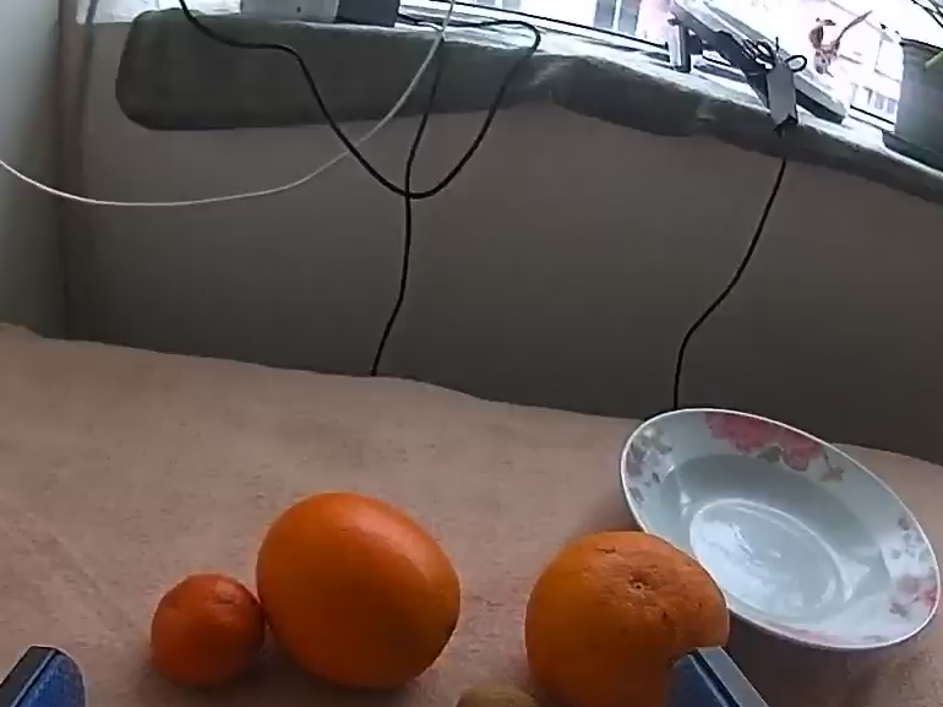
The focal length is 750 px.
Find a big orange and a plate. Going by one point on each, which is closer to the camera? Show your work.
Big orange: pixel (359, 592), depth ~ 24.2 cm
Plate: pixel (815, 554), depth ~ 34.6 cm
Depths: 24.2 < 34.6
Closer to the camera: big orange
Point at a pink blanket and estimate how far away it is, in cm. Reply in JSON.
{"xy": [25, 498], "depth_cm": 32.4}
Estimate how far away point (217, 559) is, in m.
0.310
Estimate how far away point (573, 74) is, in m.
0.466
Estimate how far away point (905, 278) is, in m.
0.519
